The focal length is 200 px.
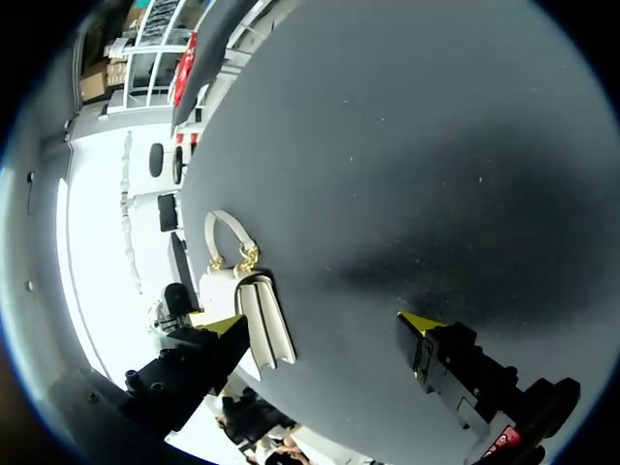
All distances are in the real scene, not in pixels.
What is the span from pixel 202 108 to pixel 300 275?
11.878 ft

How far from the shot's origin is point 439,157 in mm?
95

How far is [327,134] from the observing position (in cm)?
14.4

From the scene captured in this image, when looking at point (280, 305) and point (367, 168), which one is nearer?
point (367, 168)

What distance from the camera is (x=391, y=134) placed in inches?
4.38

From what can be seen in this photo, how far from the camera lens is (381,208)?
128 millimetres

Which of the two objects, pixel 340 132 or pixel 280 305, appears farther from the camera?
pixel 280 305

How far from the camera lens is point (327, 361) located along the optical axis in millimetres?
196

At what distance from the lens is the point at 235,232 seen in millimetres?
250

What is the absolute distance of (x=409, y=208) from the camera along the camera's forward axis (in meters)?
0.12

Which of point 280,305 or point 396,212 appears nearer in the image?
point 396,212

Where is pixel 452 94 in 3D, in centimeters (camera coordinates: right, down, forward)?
(7.6, -8.4, 7.7)

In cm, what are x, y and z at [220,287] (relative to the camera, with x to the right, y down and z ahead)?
(-12.4, 5.8, 22.7)

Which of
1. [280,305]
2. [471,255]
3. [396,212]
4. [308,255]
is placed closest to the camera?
[471,255]

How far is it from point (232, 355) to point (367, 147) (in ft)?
0.49

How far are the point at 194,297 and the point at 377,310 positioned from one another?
1435 mm

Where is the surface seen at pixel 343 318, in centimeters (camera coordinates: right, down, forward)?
(1.9, 6.8, 16.8)

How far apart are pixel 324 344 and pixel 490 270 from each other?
0.555 ft

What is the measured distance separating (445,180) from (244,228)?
241mm

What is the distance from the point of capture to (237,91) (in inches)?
9.21

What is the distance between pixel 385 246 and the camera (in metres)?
0.13

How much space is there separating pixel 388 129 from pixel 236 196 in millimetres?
223

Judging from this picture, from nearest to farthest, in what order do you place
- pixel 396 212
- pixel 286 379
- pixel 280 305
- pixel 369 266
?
pixel 396 212
pixel 369 266
pixel 280 305
pixel 286 379
